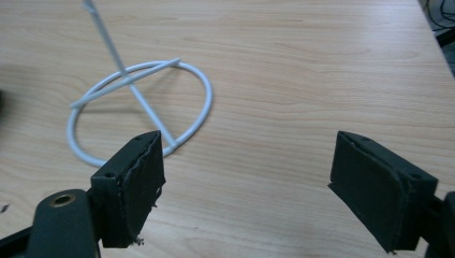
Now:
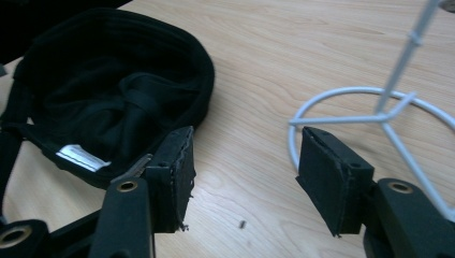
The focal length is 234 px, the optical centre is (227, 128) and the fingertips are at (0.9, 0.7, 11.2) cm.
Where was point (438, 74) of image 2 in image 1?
[205, 42]
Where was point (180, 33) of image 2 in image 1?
out of view
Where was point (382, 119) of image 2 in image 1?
[126, 82]
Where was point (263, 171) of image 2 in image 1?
[40, 155]
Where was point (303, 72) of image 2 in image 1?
[101, 62]
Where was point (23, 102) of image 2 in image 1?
out of view
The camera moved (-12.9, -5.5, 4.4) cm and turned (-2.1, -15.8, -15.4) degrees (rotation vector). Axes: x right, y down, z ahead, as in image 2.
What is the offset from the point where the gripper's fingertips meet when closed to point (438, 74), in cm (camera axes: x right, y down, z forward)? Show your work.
Match in image 1: (205, 42)
Lens distortion: small
With the camera's turn undone = (205, 42) rotated by (2.1, 15.8, 15.4) degrees = (296, 36)
Disparity in x = 296 - 438 = -142 px
Pixels from centre = 296 - 227 = 69 px
Depth = (focal length * move right - pixels from centre * move ahead) / disparity = (234 * (-12.9) - 69 * 4.4) / (-142) = (-3018.6 - 303.6) / (-142) = -3322.2 / (-142) = 23.4 cm
Right of the camera ≈ 21.3 cm
Down from the camera ≈ -5.4 cm
Offset = (right, down, depth) - fingertips = (21.3, -5.4, 23.4) - (0.9, 0.7, 11.2) = (20.4, -6.1, 12.2) cm
Between the fingers? no
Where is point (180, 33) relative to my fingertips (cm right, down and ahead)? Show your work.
Match in image 1: out of view, so can't triangulate
Depth ≈ 24.8 cm
Right of the camera = (x - centre x) * depth / focal length = (180 - 227) * 24.8 / 234 = -5.0 cm
Down from the camera = (y - centre y) * depth / focal length = (33 - 128) * 24.8 / 234 = -10.1 cm
Offset = (right, down, depth) - fingertips = (-5.0, -10.1, 24.8) - (0.9, 0.7, 11.2) = (-5.9, -10.8, 13.6) cm
Between the fingers? no
